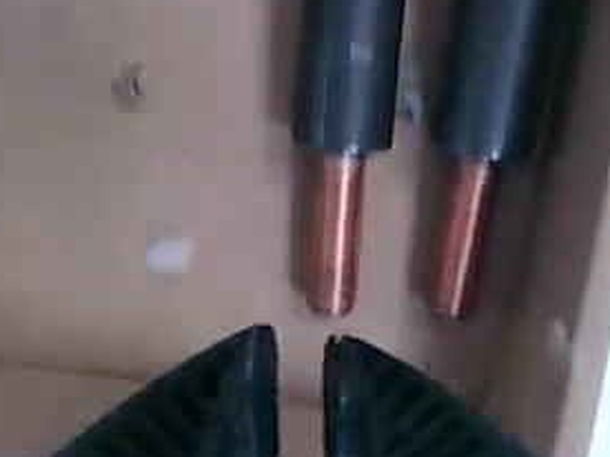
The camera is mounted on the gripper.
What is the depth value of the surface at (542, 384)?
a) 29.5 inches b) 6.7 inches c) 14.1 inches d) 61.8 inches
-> b) 6.7 inches
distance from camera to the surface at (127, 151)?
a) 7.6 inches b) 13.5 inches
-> a) 7.6 inches
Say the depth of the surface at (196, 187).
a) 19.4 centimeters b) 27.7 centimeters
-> a) 19.4 centimeters
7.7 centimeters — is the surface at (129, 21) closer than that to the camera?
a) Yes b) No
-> b) No
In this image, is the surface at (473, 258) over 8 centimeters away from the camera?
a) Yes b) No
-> a) Yes
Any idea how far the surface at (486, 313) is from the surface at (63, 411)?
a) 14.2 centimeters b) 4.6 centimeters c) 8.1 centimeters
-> c) 8.1 centimeters
